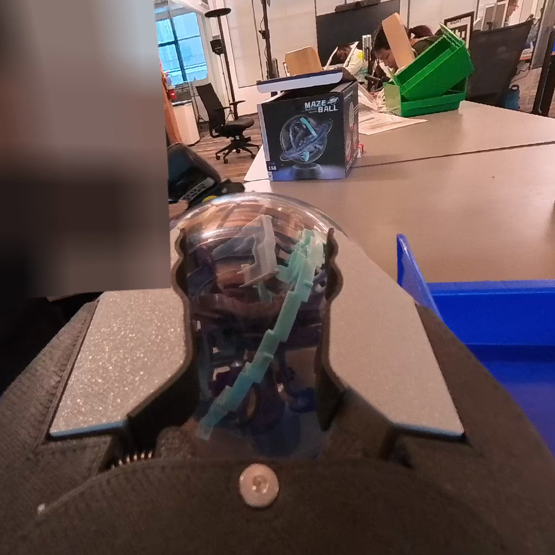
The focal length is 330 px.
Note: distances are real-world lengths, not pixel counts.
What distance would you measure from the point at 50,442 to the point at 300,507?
0.04 metres

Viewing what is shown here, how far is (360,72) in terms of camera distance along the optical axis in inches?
111.14

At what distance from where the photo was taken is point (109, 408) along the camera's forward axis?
0.06 meters

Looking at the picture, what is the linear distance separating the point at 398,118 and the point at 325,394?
1285 mm

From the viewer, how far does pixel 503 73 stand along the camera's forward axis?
1.86 m

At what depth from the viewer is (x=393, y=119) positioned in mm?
1136

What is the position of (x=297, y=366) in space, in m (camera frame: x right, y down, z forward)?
(0.008, 0.039, 0.146)

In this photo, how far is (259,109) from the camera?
0.65m

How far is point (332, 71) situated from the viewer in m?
0.58

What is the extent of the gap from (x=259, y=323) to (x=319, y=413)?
66mm

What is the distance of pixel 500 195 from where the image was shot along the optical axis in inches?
20.02

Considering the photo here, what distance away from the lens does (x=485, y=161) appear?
644 mm

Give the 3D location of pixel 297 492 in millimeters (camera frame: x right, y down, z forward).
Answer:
(3, 32, 51)

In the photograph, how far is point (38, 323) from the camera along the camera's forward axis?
34.4 cm

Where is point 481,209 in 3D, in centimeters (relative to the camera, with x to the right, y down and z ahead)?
(28.4, -9.7, 47.4)

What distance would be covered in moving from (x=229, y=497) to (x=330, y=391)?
3.1 cm

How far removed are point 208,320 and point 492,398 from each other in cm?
10.6

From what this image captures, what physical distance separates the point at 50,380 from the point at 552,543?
0.299ft
